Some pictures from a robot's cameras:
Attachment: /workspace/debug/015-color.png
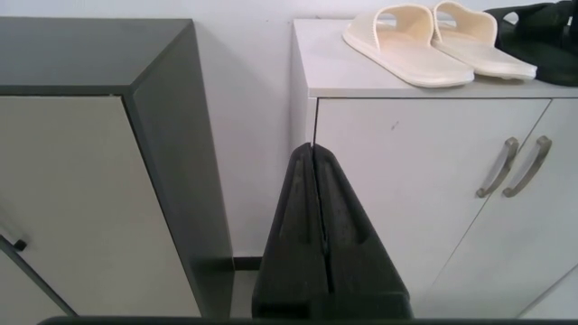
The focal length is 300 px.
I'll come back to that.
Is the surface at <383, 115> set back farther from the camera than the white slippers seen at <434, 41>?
No
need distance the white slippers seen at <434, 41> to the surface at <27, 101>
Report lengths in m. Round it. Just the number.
0.43
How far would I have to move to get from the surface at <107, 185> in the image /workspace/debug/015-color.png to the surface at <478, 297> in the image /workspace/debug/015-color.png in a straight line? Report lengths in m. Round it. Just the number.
0.68
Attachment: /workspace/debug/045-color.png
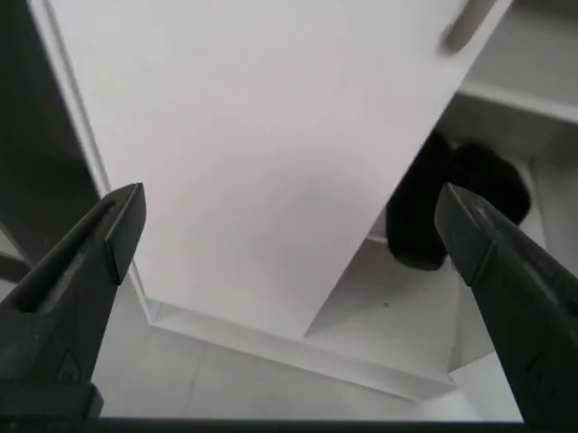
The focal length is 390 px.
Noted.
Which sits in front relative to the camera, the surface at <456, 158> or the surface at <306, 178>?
surface at <306, 178>
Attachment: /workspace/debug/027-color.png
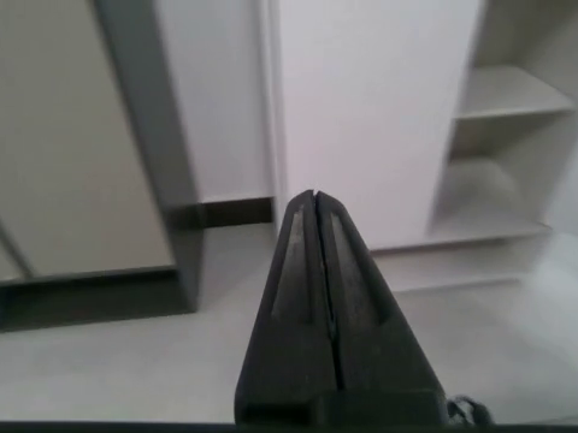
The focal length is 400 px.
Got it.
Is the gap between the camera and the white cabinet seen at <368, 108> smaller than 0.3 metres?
No
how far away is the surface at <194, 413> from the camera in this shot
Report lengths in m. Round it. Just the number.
0.61
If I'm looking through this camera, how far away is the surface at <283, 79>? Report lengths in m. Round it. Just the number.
0.48
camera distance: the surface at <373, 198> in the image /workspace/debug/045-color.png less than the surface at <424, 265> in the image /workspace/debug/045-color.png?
Yes
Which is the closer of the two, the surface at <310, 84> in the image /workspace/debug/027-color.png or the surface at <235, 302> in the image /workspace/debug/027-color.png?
surface at <310, 84> in the image /workspace/debug/027-color.png
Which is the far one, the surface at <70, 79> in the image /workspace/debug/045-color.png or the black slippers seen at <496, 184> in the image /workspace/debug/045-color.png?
black slippers seen at <496, 184> in the image /workspace/debug/045-color.png
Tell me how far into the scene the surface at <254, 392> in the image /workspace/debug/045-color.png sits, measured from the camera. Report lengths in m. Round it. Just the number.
0.67
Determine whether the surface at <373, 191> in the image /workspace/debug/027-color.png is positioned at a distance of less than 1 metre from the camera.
Yes
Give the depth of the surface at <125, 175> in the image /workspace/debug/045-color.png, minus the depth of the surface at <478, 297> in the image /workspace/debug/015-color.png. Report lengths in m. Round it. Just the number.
-0.29
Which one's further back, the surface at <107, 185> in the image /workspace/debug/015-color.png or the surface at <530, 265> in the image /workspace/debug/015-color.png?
surface at <530, 265> in the image /workspace/debug/015-color.png
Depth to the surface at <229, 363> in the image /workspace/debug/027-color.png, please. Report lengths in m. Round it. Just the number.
0.67
